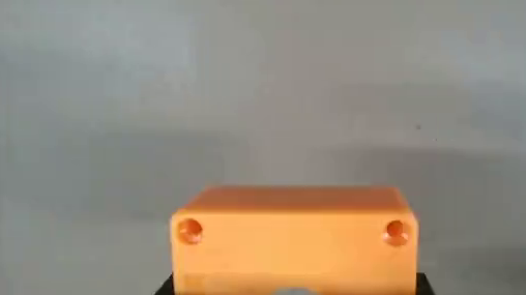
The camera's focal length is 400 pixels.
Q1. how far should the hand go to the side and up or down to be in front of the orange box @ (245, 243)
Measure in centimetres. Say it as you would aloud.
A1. one centimetre left and three centimetres up

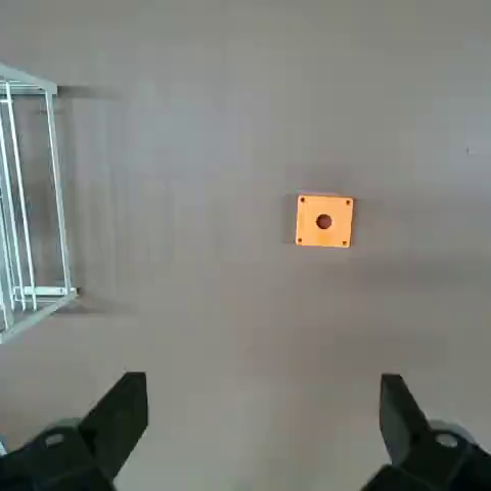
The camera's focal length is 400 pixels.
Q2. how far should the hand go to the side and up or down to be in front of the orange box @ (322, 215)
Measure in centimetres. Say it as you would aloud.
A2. five centimetres right and five centimetres up

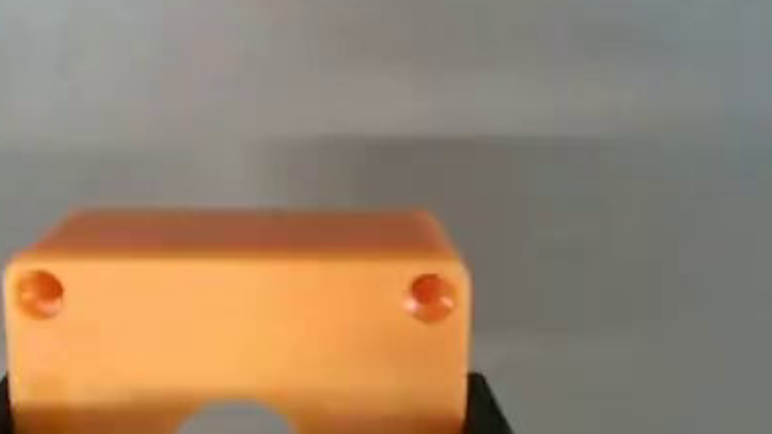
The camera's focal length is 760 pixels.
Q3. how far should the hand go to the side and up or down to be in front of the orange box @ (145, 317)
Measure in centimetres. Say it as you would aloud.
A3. one centimetre left and three centimetres up

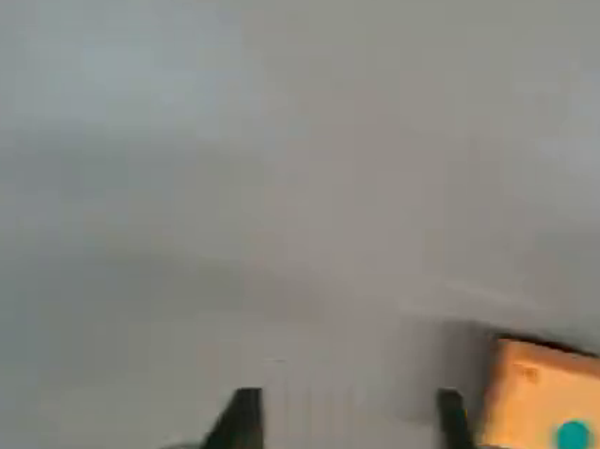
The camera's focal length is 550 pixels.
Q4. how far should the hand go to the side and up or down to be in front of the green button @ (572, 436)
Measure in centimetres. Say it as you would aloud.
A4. eleven centimetres right and eight centimetres down

